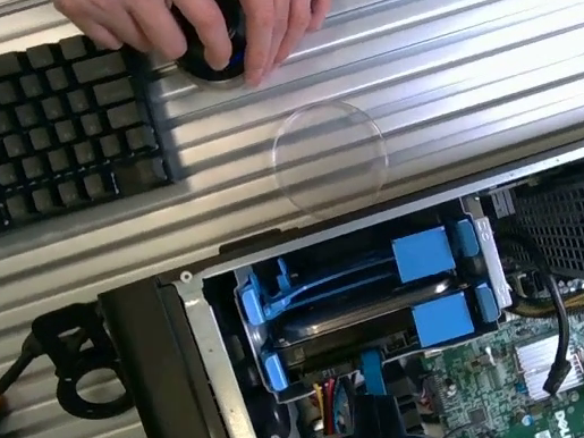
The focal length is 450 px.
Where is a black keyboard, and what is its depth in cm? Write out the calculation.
Pixel: (69, 142)
Endpoints: (39, 47), (78, 209)
Apparent span = √((78 - 39)² + (209 - 47)²) = 167 px
Actual span ≈ 12.0 cm
Distance from the camera = focal length × actual span / apparent span = 450 × 12.0 / 167 = 32.3 cm
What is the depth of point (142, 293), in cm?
18.9
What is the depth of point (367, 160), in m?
0.37
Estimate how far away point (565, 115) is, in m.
0.37
